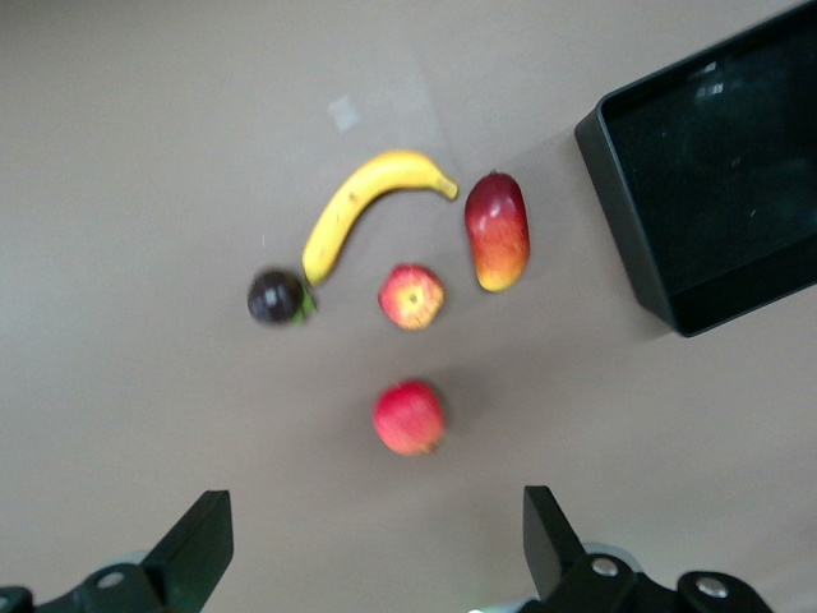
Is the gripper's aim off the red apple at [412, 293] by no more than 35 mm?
No
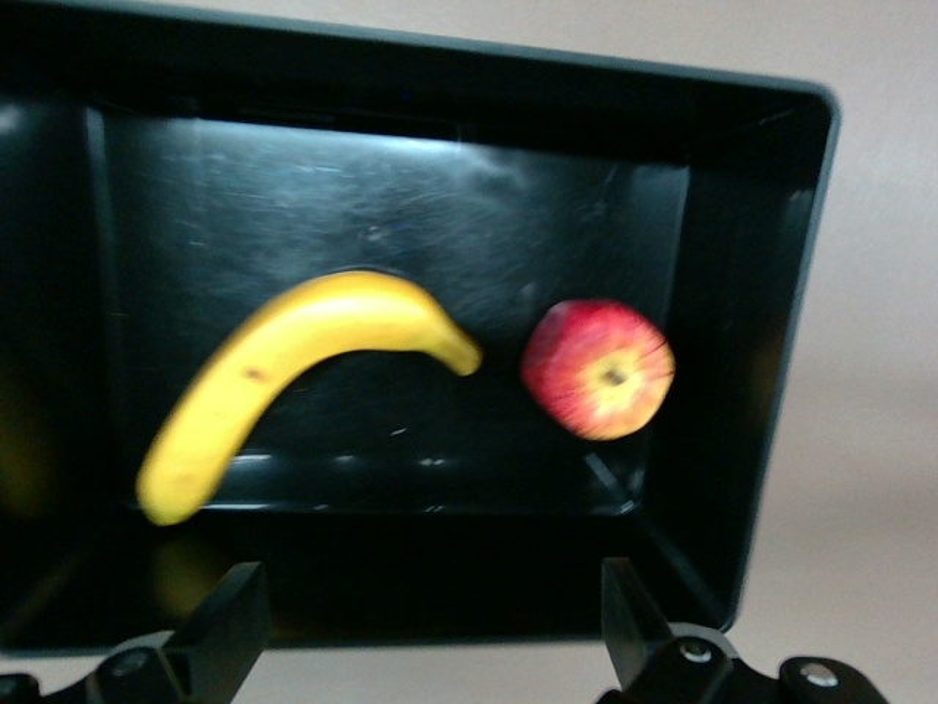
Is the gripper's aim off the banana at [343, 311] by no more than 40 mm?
No
